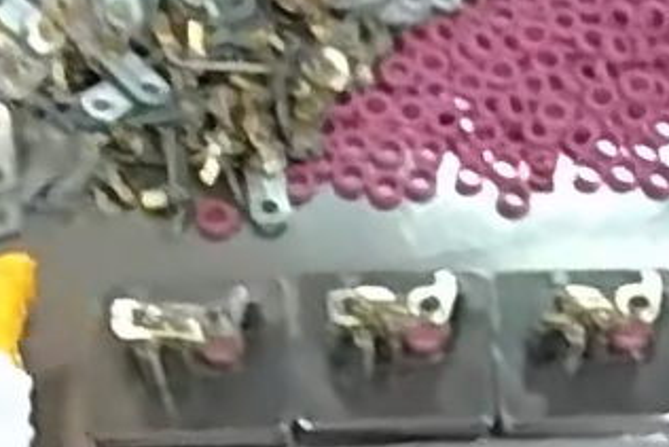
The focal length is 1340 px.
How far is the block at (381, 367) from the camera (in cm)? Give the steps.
Endpoints: (290, 358), (494, 358)
Physical size ~ 6.5 cm
Apparent size = 494 - 290 = 204 px
Depth = focal length * physical size / apparent size = 1340 * 6.5 / 204 = 42.7 cm
